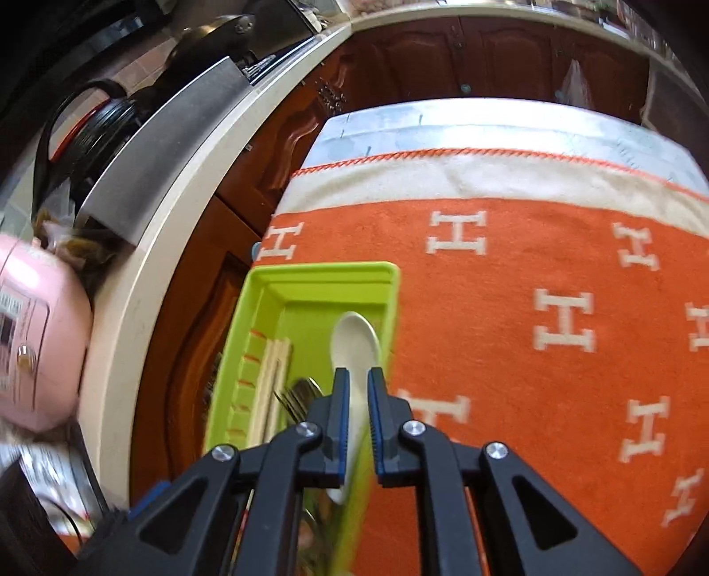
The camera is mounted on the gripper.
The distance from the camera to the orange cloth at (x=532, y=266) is 0.168 metres.
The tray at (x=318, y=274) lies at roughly 0.184 metres from the camera.
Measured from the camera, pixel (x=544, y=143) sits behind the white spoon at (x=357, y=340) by 0.042 metres.
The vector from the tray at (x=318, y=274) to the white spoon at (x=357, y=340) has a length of 0.054 metres.
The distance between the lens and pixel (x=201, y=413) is 0.287 metres.
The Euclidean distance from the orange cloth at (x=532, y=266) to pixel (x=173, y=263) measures 0.324 metres.
